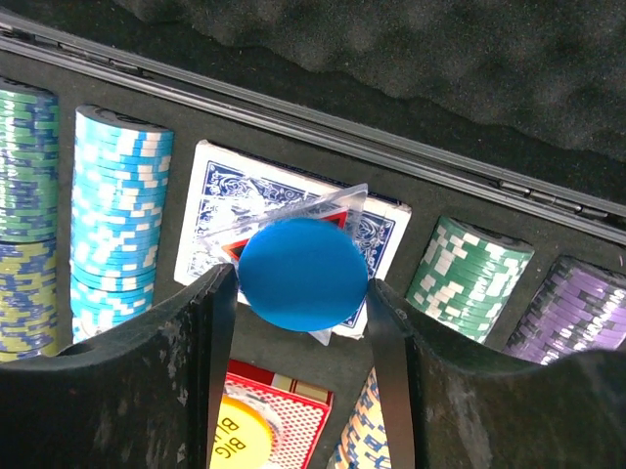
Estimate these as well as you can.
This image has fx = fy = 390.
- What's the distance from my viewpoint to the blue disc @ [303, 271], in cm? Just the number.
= 14.2
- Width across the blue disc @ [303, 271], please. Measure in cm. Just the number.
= 4.8
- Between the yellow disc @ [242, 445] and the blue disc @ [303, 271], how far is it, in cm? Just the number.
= 10.7
